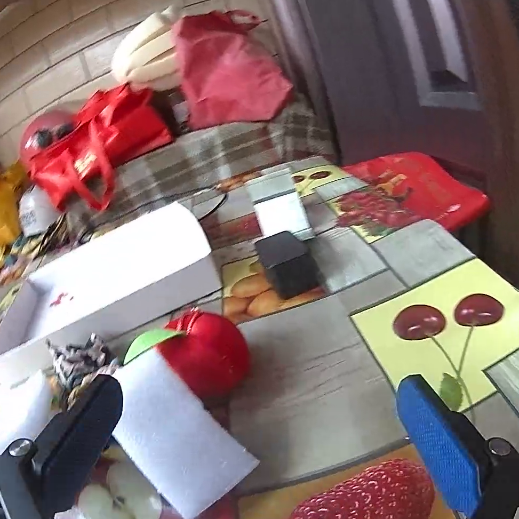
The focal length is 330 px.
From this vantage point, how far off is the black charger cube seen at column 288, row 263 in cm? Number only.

28

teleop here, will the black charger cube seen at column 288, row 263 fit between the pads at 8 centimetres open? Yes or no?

Yes

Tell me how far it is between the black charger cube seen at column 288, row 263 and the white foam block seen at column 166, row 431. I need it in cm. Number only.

18

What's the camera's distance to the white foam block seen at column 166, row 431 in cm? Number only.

15

